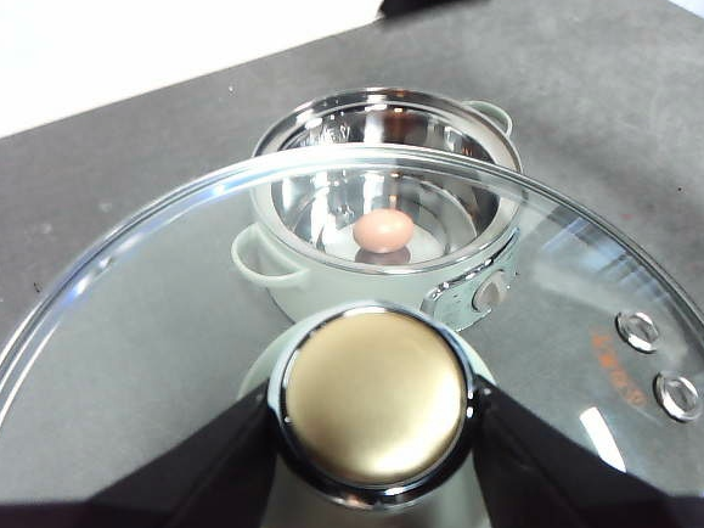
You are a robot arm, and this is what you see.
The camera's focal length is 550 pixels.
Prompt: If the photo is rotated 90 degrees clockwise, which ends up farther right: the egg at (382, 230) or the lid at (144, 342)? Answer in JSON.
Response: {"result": "the egg"}

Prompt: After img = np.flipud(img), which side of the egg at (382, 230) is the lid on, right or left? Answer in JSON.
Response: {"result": "left"}

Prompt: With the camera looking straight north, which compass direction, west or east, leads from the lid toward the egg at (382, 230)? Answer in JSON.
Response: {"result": "east"}

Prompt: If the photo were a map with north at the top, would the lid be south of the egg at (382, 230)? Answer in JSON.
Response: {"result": "yes"}

